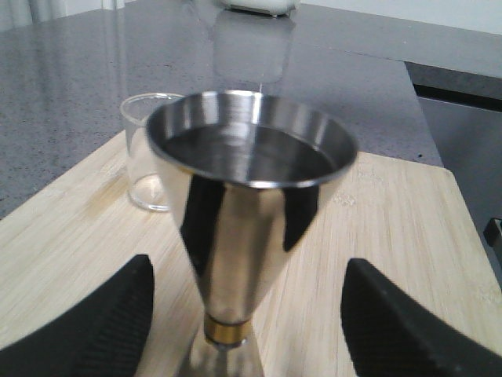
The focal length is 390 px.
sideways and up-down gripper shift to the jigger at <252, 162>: 0.1 centimeters to the right; 3.8 centimeters up
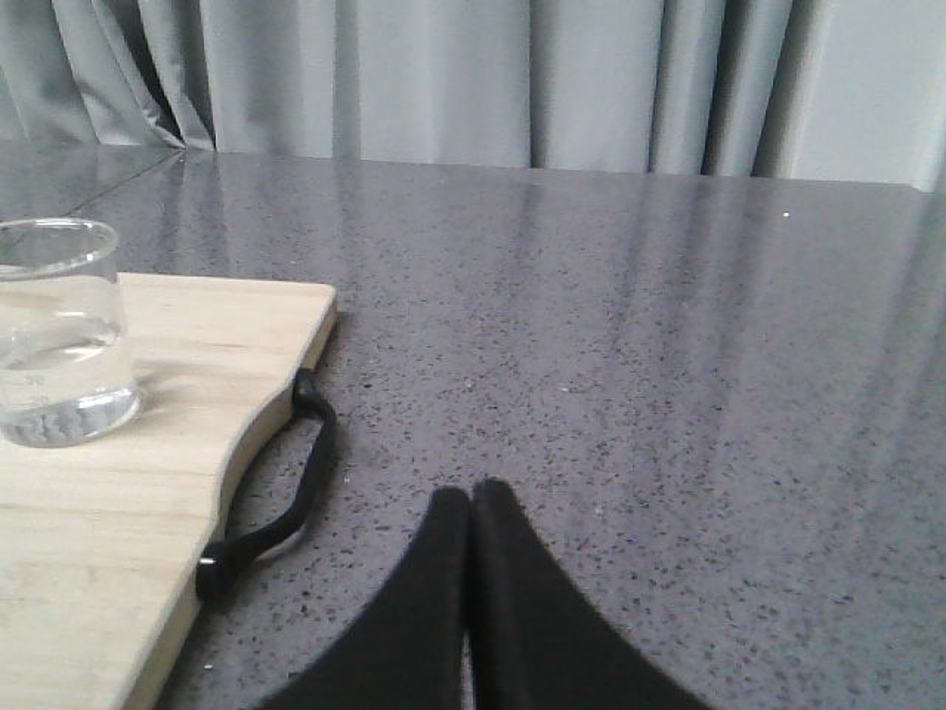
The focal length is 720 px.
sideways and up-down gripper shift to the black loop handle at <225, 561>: 6.8 centimeters to the left; 5.5 centimeters down
